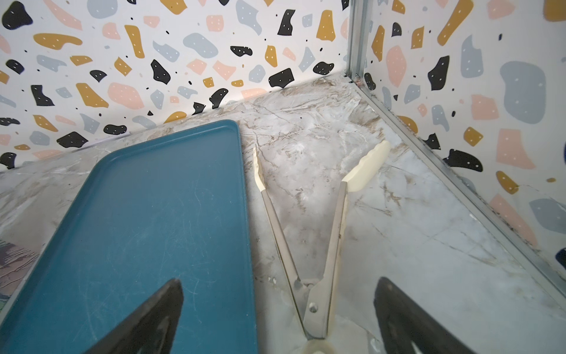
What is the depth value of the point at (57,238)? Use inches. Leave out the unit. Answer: 10.6
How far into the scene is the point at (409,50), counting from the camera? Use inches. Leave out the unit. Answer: 12.5
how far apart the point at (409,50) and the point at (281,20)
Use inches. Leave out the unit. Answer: 9.2
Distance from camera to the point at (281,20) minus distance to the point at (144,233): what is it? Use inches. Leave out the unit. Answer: 5.1
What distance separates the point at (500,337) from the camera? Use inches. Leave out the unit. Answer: 5.8
